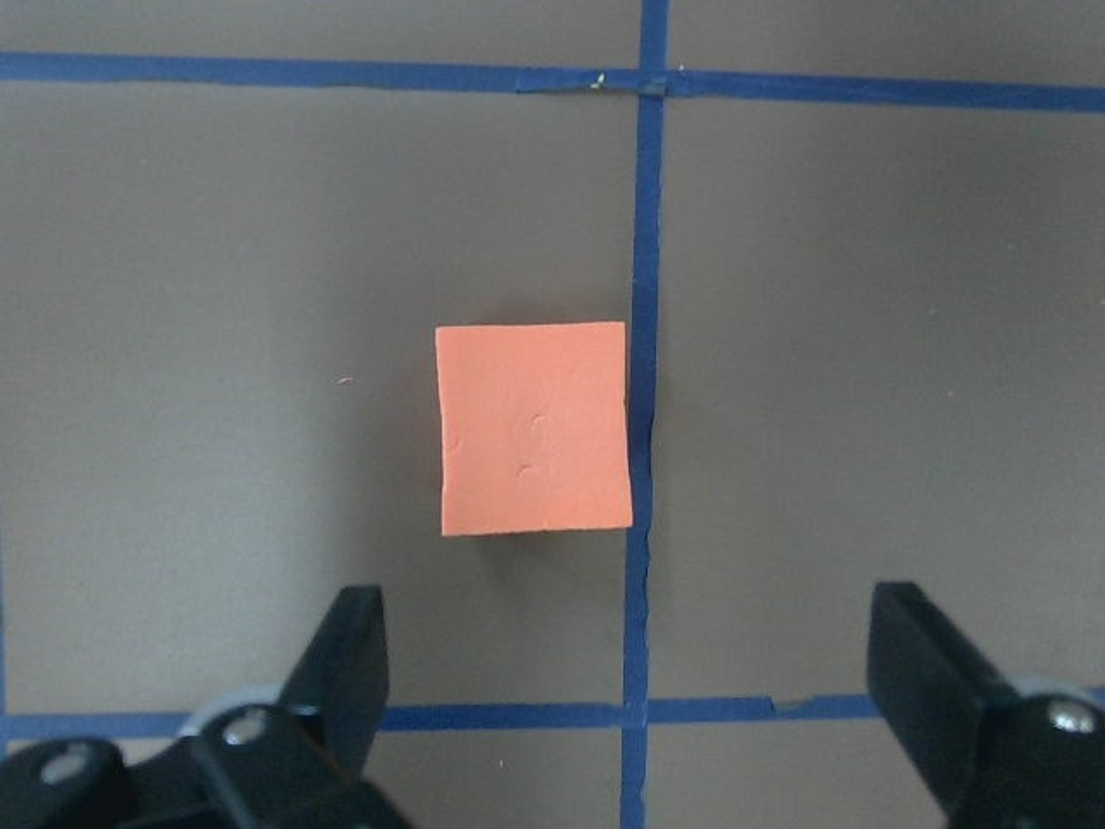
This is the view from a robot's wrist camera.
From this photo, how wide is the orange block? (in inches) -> It measures about 2.1 inches.
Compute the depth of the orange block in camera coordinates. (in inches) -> The depth is 9.5 inches.
